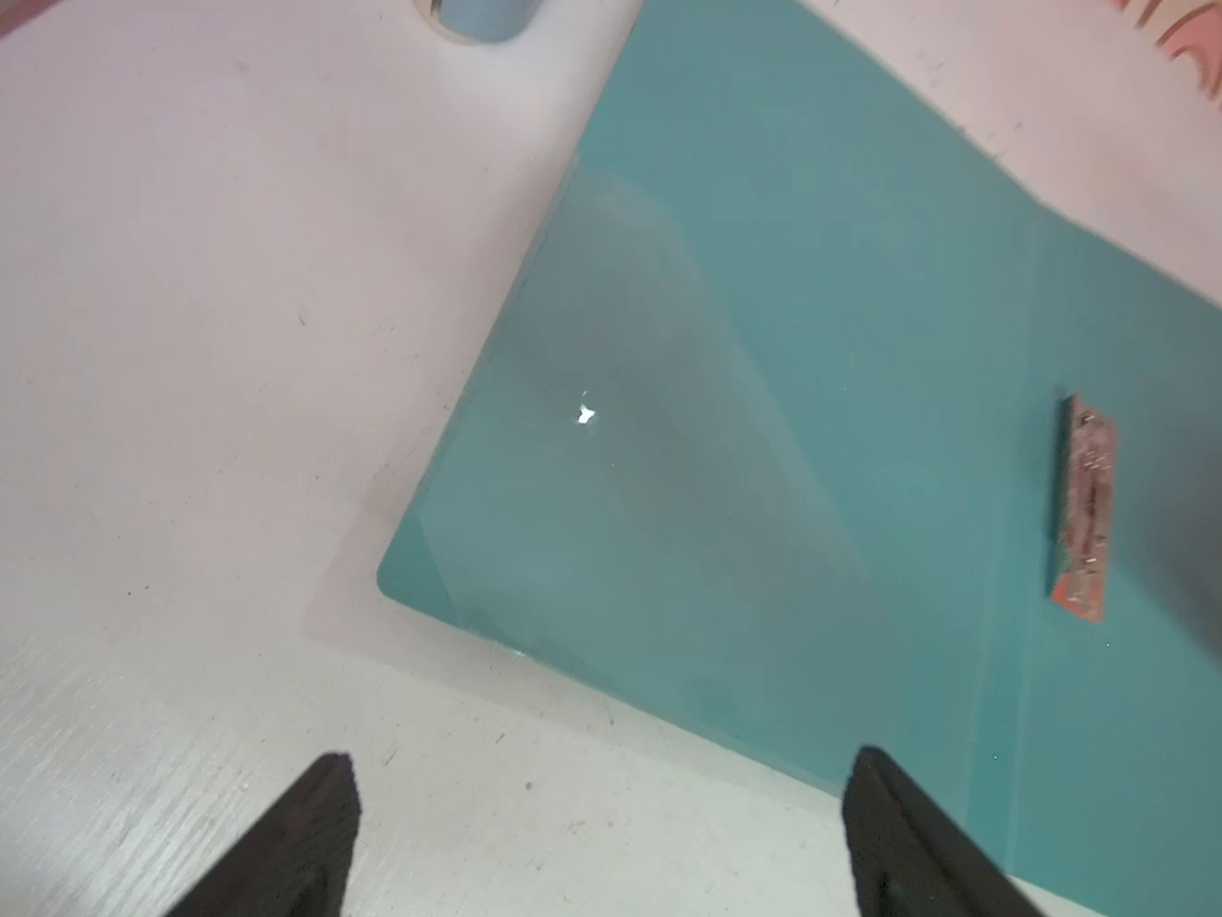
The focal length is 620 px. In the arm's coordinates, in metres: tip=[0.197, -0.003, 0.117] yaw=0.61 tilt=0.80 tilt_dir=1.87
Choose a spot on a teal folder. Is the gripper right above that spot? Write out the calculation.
Teal folder: at (735, 501)
Where the gripper would land: (475, 717)
Offset right in the image ≈ 0.096 m
Offset up in the image ≈ 0.069 m
Image right, in the arm's axes = (cos(yaw), sin(yaw)) = (cos(0.61), sin(0.61)) = (0.820, 0.573)
Image up, in the arm's axes = (-sin(yaw), cos(yaw)) = (-0.573, 0.820)
Move = offset right · image right + offset up · image up = 0.096 · (0.820, 0.573) + 0.069 · (-0.573, 0.820) = (0.039, 0.112) m
New position = tip + move = (0.197, -0.003) + (0.039, 0.112) = (0.236, 0.109) m
Distance to move = √(0.039² + 0.112²) = 0.119 m
Lined up (within 0.02 m)? 0.119 ≥ 0.02, so no
